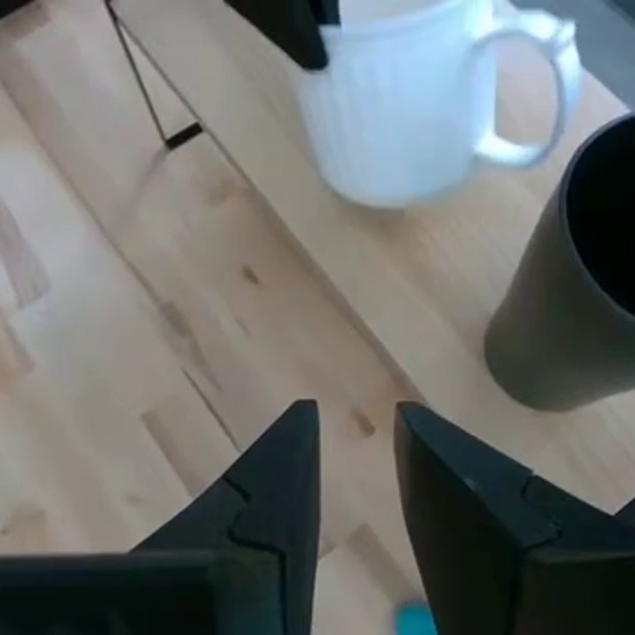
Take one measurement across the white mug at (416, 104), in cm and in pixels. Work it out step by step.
Real span ≈ 10.7 cm
Endpoints: (307, 127), (581, 71)
Span in pixels = √((581 - 307)² + (127 - 71)²) = 280 px
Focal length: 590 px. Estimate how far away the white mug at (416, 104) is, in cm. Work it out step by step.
Depth = focal length · real span / span in pixels = 590 · 10.7 / 280 = 22.5 cm
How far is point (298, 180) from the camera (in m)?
0.321
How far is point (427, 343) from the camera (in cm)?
28.8
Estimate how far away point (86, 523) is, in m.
0.407
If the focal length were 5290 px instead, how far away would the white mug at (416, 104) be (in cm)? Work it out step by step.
Depth = focal length · real span / span in pixels = 5290 · 10.7 / 280 = 202.2 cm
